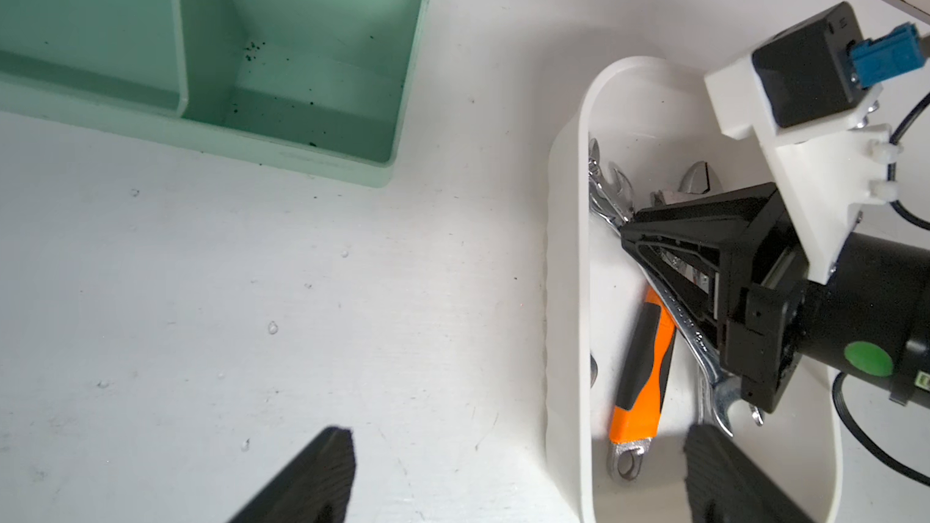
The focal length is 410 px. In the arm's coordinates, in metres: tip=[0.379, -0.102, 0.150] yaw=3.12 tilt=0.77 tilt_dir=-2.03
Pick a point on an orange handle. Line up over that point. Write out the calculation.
Orange handle: at (652, 343)
Where the gripper would land: (422, 363)
Gap right in the image ≈ 0.139 m
Gap up in the image ≈ 0.007 m
Image right, in the arm's axes = (cos(yaw), sin(yaw)) = (cos(3.12), sin(3.12)) = (-1.000, 0.022)
Image up, in the arm's axes = (-sin(yaw), cos(yaw)) = (-0.022, -1.000)
Move = gap right × image right + gap up × image up = 0.139 × (-1.000, 0.022) + 0.007 × (-0.022, -1.000) = (-0.139, -0.004) m
Target = tip + move = (0.379, -0.102) + (-0.139, -0.004) = (0.240, -0.106) m
Distance to move = √((-0.139)² + (-0.004)²) = 0.139 m
Lined up to begin with (within 0.02 m)? 0.139 ≥ 0.02, so no
